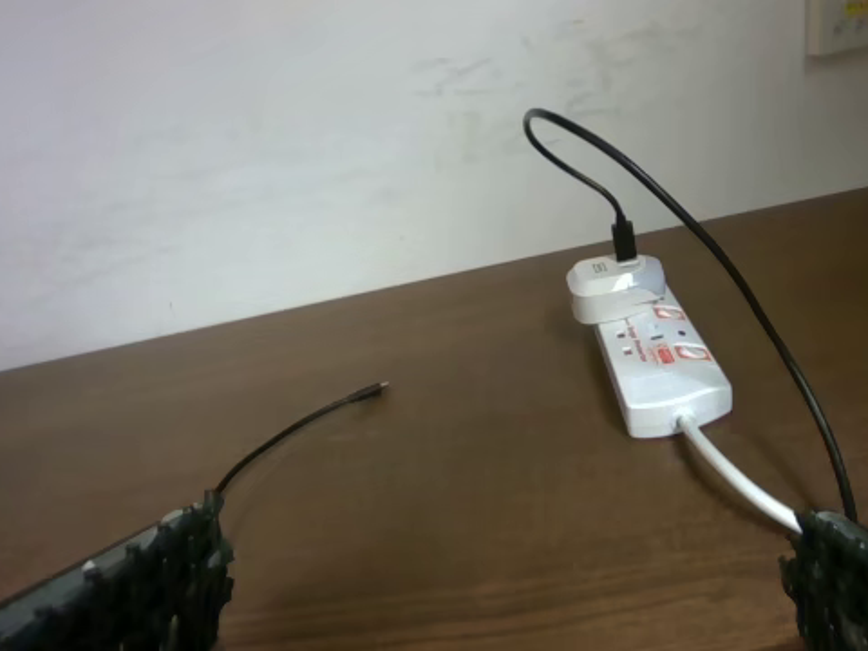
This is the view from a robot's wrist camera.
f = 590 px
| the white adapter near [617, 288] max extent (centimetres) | 7 |
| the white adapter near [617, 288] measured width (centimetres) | 5 |
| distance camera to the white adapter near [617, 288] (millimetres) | 418 |
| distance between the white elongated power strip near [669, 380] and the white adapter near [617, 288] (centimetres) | 9 |
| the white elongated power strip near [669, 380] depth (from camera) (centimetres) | 35 |
